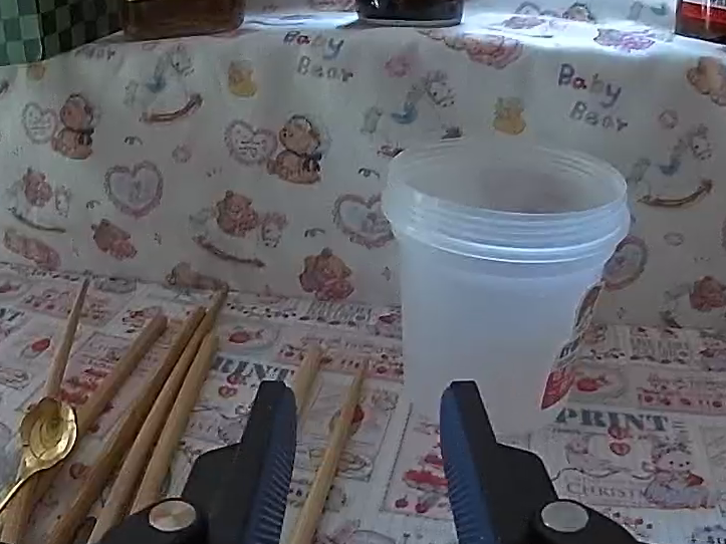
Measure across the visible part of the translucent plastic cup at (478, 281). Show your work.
Real span: about 7.5 cm
Edges: (400, 269), (594, 301)
Span in the image = sqrt((594 - 400)^2 + (301 - 269)^2) = 197 px
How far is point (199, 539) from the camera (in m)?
0.074
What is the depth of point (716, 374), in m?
0.273
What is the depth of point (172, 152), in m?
0.323
